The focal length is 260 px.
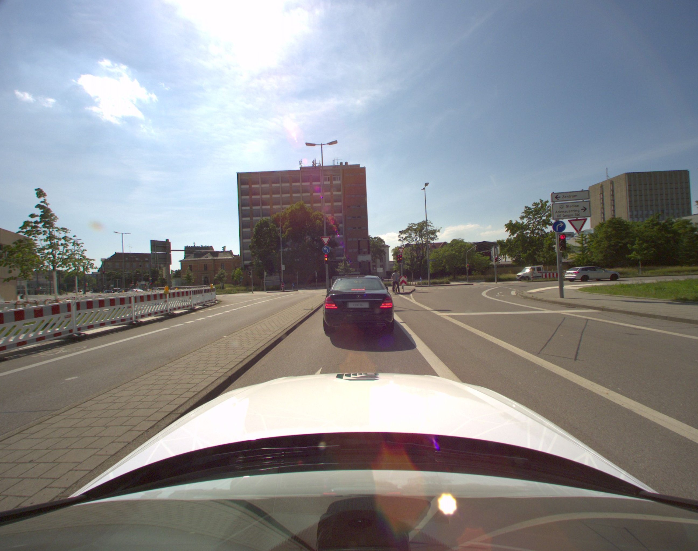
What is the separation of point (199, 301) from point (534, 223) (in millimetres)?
61775

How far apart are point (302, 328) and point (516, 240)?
56.9 m

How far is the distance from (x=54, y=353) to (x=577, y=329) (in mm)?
12937

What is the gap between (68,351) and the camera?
632 centimetres

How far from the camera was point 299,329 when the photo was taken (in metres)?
7.35

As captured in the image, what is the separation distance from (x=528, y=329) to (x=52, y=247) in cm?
1902

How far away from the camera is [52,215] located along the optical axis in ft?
37.9

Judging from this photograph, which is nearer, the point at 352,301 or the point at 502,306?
the point at 352,301

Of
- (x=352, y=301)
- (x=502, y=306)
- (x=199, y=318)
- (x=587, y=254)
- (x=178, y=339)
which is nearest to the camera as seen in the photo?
(x=352, y=301)

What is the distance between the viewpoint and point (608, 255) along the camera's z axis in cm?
5360

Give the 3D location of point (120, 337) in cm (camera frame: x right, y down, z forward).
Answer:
(-697, 188, 781)

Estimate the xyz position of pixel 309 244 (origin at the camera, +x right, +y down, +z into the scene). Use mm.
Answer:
(-9954, -6333, 57916)

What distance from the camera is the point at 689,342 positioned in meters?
5.28

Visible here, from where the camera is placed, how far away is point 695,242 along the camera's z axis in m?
51.0

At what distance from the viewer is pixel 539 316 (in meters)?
8.82

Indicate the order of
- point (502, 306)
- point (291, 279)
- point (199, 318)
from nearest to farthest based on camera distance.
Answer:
point (199, 318) < point (502, 306) < point (291, 279)

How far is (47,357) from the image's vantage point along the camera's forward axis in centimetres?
581

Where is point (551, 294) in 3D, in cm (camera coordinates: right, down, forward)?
(1102, 114, 1454)

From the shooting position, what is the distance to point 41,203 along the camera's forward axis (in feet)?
37.0

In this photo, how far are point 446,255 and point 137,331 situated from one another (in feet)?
156

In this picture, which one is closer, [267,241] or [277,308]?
[277,308]

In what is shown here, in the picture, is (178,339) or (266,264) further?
(266,264)

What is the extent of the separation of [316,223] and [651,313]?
5599 cm
